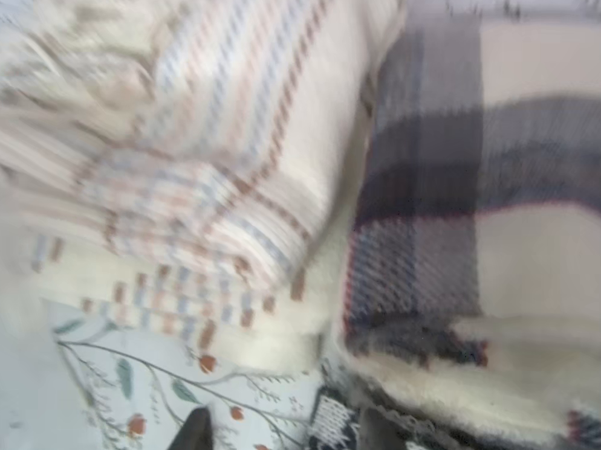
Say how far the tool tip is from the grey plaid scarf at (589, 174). 14.4cm in a straight line.
